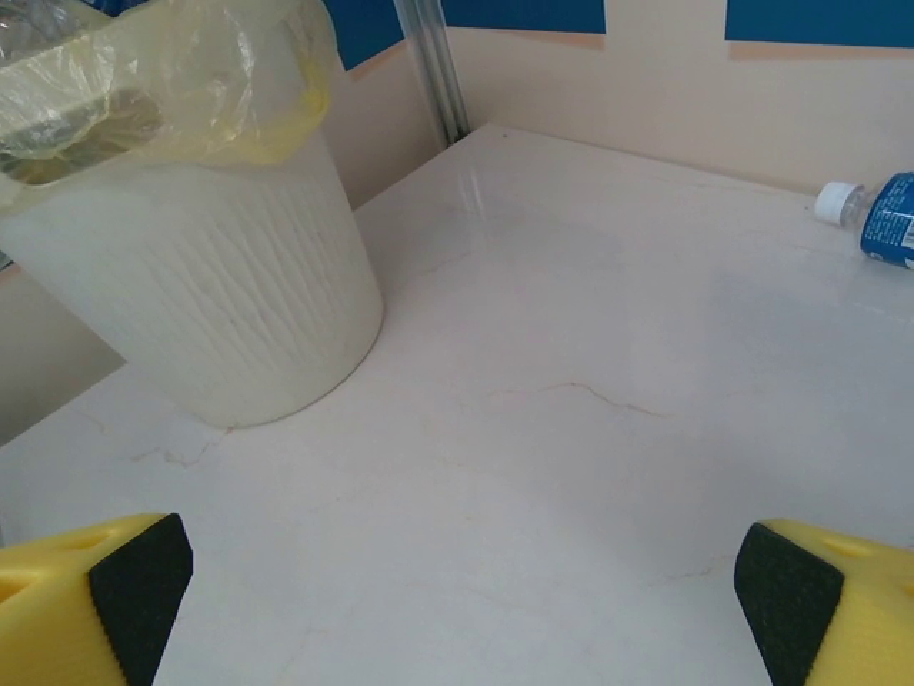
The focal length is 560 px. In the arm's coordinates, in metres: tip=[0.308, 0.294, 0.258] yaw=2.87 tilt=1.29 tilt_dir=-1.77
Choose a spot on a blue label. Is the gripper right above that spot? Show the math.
Blue label: pixel (887, 239)
Spot straight below the gripper: below the image
Offset right in the image ≈ 0.263 m
Offset up in the image ≈ 0.295 m
Image right, in the arm's axes = (cos(yaw), sin(yaw)) = (cos(2.87), sin(2.87)) = (-0.963, 0.268)
Image up, in the arm's axes = (-sin(yaw), cos(yaw)) = (-0.268, -0.963)
Move = offset right × image right + offset up × image up = 0.263 × (-0.963, 0.268) + 0.295 × (-0.268, -0.963) = (-0.332, -0.214) m
Target = tip + move = (0.308, 0.294) + (-0.332, -0.214) = (-0.024, 0.080) m
Length of the move = √((-0.332)² + (-0.214)²) = 0.395 m
Lined up (within 0.02 m)? 0.395 ≥ 0.02, so no
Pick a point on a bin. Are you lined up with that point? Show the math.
Bin: pixel (223, 277)
Spot straight below the gripper: below the image
Offset right in the image ≈ -0.186 m
Offset up in the image ≈ 0.254 m
Image right, in the arm's axes = (cos(yaw), sin(yaw)) = (cos(2.87), sin(2.87)) = (-0.963, 0.268)
Image up, in the arm's axes = (-sin(yaw), cos(yaw)) = (-0.268, -0.963)
Move = offset right × image right + offset up × image up = -0.186 × (-0.963, 0.268) + 0.254 × (-0.268, -0.963) = (0.111, -0.294) m
Target = tip + move = (0.308, 0.294) + (0.111, -0.294) = (0.419, 0.000) m
Length of the move = √(0.111² + (-0.294)²) = 0.314 m
Lined up (within 0.02 m)? 0.314 ≥ 0.02, so no
